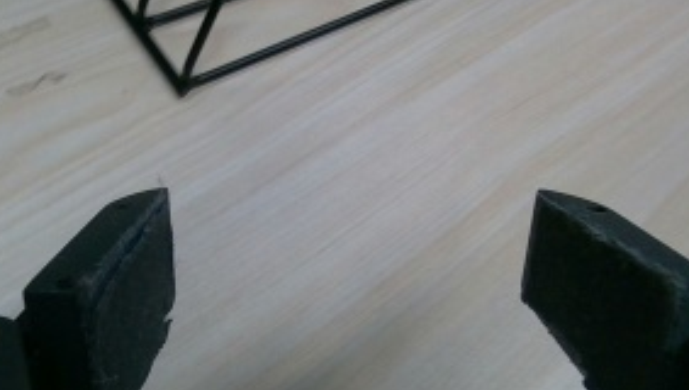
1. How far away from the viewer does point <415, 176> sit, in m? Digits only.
0.179
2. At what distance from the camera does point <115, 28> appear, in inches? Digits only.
7.3
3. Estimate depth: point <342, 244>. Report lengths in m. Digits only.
0.161
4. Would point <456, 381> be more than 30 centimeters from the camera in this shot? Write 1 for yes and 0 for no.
0
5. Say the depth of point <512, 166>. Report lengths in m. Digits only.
0.189
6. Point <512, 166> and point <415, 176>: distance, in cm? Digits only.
3.7
